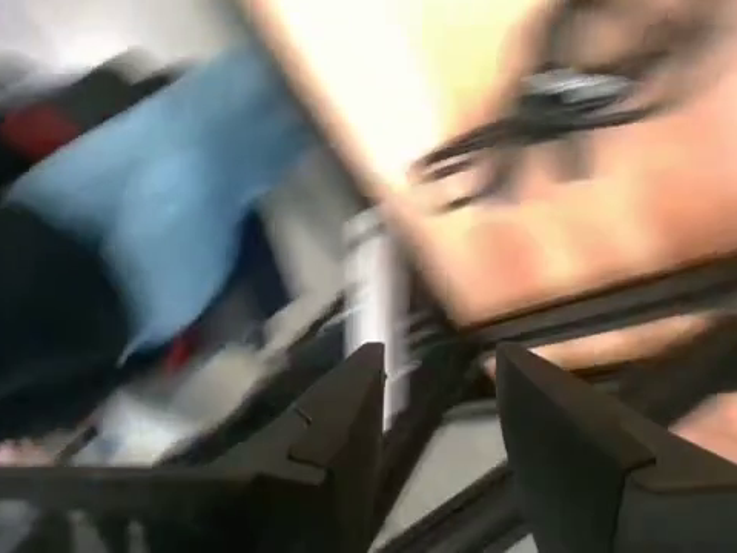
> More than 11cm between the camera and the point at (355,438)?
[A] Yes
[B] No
B
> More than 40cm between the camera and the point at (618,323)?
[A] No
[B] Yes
A
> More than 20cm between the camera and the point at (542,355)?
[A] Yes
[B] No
A
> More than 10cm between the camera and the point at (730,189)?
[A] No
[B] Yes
B
